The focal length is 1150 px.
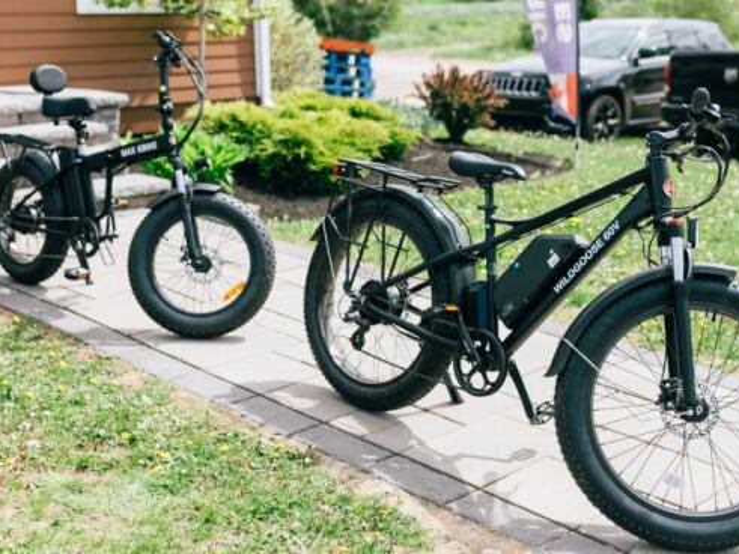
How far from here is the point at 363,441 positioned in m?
4.32

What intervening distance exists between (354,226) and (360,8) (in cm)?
2726

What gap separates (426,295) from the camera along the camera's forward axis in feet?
14.7

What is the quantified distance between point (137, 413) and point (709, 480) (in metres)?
2.16

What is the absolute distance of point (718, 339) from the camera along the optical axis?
3.65 meters

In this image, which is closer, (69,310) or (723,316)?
(723,316)

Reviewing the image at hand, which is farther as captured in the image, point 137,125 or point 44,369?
point 137,125

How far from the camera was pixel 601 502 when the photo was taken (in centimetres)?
349

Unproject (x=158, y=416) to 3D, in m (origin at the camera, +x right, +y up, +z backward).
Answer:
(-0.82, -0.54, -4.47)

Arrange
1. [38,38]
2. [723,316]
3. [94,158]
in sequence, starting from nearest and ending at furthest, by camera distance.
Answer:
[723,316] < [94,158] < [38,38]

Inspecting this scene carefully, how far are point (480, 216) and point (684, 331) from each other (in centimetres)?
501

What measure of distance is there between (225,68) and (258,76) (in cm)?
40

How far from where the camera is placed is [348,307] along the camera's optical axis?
4771 mm

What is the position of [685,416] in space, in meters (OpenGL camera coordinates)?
(0.96, -0.42, -3.47)

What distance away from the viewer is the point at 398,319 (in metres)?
4.34

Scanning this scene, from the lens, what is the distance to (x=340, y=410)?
4.65m

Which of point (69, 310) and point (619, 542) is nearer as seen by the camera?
point (619, 542)

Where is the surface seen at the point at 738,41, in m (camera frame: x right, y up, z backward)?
(8.84, 5.65, -27.48)

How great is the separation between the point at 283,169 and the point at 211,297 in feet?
11.6

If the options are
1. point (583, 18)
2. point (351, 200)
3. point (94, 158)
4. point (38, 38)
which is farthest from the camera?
point (583, 18)

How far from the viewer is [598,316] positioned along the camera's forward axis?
3514 millimetres

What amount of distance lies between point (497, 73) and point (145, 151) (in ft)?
29.9

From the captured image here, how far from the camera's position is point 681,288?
3.41 meters
